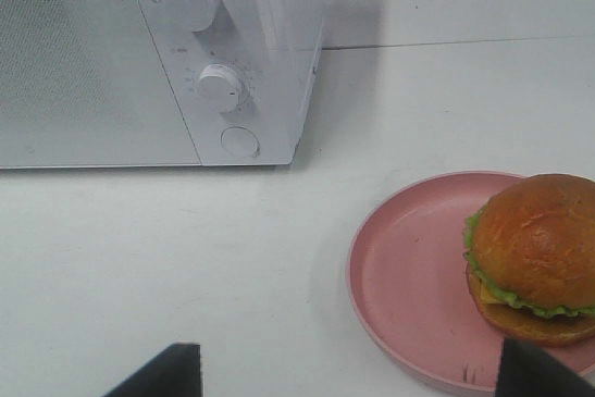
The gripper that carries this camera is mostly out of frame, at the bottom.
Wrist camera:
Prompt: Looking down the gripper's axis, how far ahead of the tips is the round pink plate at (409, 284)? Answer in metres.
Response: 0.298

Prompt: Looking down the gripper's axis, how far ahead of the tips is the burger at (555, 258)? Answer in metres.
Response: 0.205

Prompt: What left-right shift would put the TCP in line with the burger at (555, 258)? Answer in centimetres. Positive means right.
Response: 13.1

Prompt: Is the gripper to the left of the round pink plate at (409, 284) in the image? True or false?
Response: True.

